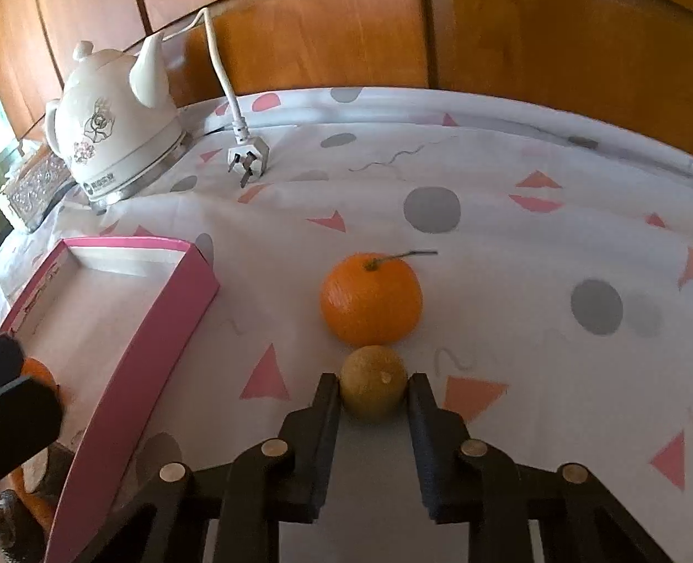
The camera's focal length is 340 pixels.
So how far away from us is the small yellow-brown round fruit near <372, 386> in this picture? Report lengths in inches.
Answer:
4.2 inches
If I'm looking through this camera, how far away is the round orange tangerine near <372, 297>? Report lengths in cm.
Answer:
12.2 centimetres
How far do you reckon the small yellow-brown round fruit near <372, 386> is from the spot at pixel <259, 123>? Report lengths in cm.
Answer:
30.8 centimetres
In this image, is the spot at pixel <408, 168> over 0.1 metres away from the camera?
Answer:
Yes
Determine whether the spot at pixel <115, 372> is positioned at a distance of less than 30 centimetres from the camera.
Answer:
Yes
